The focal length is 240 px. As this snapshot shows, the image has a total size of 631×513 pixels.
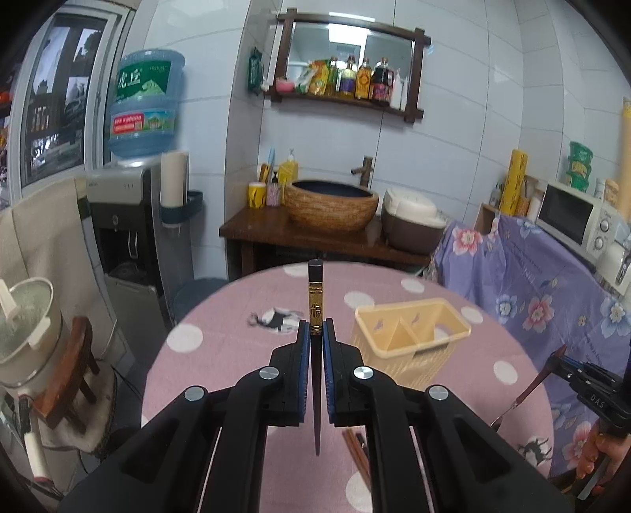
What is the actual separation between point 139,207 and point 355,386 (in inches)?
30.17

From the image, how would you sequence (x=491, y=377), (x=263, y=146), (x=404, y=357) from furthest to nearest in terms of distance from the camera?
(x=263, y=146)
(x=491, y=377)
(x=404, y=357)

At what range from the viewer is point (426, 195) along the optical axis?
1.176 m

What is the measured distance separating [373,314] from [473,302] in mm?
767

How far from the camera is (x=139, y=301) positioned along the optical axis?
736 mm

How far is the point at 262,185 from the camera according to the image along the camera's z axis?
1.061 metres

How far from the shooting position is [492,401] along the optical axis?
0.300 meters

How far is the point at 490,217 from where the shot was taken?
3.528 feet

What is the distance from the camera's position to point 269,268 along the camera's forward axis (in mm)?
1030

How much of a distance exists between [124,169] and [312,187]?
0.795 meters

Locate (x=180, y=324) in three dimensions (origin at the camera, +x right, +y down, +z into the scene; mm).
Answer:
(-257, 112, 398)

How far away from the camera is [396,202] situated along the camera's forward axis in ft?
2.529

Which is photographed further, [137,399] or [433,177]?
[433,177]

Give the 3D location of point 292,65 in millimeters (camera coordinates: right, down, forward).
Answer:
(-122, -1003, 907)

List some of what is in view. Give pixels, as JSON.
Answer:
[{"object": "dark chopstick", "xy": [315, 300]}, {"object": "bench", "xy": [69, 401]}]

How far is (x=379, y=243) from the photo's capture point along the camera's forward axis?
0.870 metres

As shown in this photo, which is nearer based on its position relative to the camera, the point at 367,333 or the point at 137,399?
the point at 367,333

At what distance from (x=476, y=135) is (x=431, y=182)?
0.416 meters
